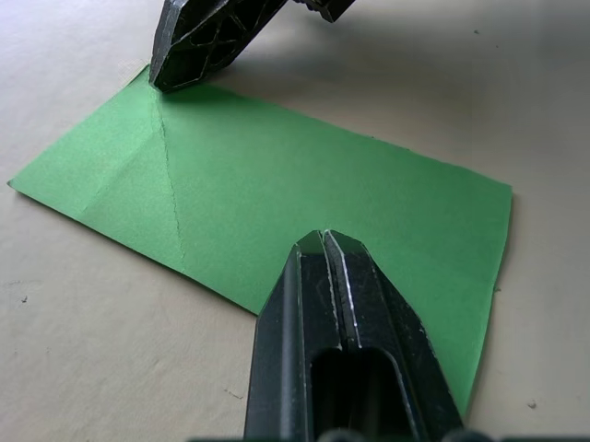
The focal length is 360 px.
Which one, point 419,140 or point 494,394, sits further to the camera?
point 419,140

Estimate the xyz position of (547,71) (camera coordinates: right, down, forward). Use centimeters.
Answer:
(10.4, -6.2, 14.8)

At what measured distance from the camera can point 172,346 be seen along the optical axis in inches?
3.59

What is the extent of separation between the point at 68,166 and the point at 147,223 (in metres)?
0.04

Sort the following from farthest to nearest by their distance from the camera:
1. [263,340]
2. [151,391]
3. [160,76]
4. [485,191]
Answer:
[160,76] > [485,191] > [151,391] > [263,340]

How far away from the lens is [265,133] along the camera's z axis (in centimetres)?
13.0

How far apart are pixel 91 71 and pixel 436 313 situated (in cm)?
16.4

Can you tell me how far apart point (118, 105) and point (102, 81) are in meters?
0.02

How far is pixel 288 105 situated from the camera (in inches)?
5.42

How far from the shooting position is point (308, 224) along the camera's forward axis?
104mm

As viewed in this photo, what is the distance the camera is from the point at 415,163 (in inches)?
4.74

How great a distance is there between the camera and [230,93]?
0.464ft

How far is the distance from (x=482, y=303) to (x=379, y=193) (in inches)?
1.66

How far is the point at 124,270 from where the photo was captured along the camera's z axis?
102 millimetres

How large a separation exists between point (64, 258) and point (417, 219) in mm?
104

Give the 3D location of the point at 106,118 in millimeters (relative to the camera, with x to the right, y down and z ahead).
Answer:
(-71, -38, 136)

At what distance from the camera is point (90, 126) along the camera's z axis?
134 millimetres

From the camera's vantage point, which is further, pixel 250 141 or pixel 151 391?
pixel 250 141

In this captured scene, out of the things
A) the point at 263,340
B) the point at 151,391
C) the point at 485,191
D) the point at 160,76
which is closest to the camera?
the point at 263,340

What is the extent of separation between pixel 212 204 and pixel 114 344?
0.05 metres

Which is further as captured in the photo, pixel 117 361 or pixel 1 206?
pixel 1 206

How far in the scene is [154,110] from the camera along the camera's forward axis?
0.451ft

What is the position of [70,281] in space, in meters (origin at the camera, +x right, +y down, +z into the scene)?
(-0.063, 0.017, 0.101)
